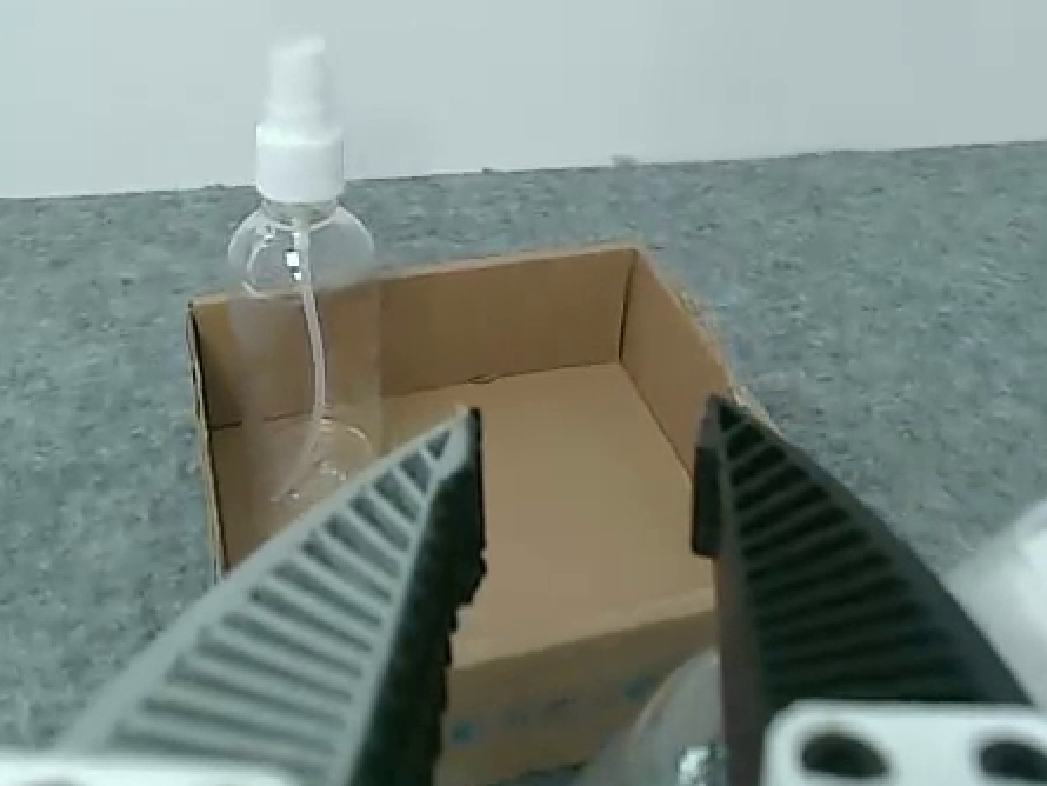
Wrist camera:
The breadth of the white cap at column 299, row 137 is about 1.9 centimeters.
